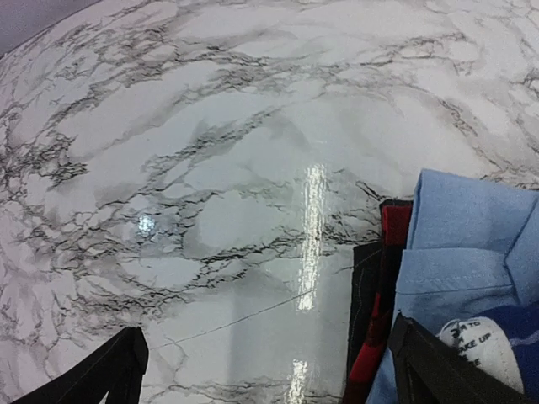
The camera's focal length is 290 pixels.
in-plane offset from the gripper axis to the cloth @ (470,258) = Right: 10 cm / up: 1 cm.
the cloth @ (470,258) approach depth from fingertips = 3 cm.
